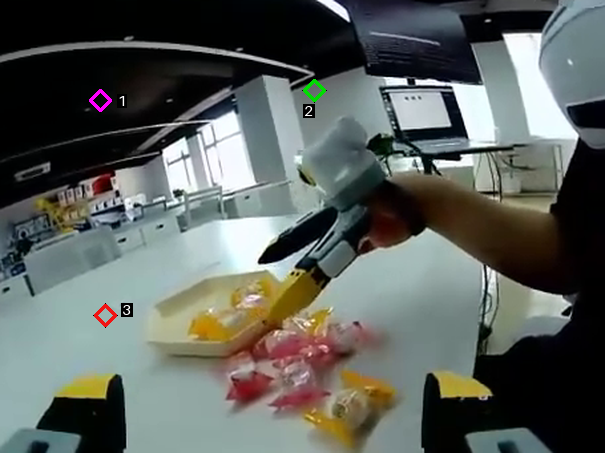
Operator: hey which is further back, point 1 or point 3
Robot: Point 1.
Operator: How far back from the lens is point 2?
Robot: 4870 mm.
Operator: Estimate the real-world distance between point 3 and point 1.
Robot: 4044 mm.
